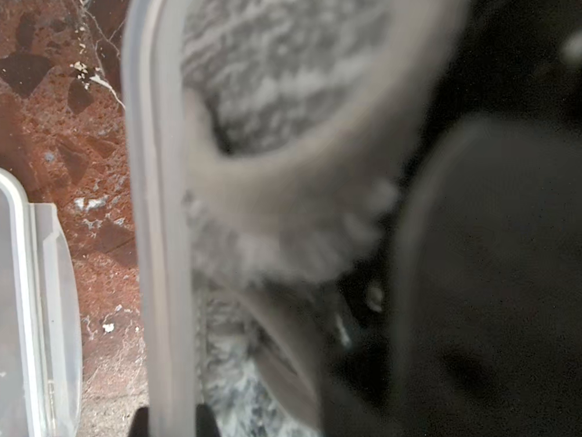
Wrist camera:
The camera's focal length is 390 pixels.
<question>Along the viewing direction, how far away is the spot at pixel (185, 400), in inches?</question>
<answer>Depth: 2.8 in.</answer>
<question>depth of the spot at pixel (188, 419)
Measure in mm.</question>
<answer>It's roughly 73 mm from the lens.</answer>
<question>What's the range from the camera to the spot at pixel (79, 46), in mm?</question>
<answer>197 mm from the camera.</answer>
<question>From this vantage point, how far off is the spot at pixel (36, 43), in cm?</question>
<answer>Roughly 18.8 cm from the viewpoint.</answer>
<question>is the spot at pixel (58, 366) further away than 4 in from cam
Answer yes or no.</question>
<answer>Yes.</answer>
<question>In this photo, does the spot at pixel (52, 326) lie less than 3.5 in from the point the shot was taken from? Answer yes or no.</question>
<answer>No.</answer>
